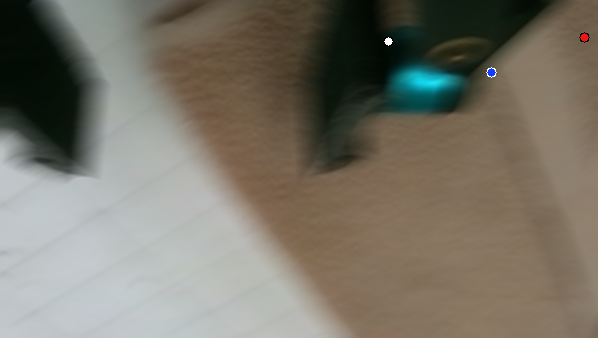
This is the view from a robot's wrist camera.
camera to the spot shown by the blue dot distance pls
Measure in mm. The camera sees the spot shown by the blue dot at a depth of 123 mm.
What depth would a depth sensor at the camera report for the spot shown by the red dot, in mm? The depth of the spot shown by the red dot is 120 mm.
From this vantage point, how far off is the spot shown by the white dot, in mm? The spot shown by the white dot lies at roughly 73 mm from the camera.
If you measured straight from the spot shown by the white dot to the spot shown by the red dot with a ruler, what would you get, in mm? The Euclidean distance from the spot shown by the white dot to the spot shown by the red dot measures 74 mm.
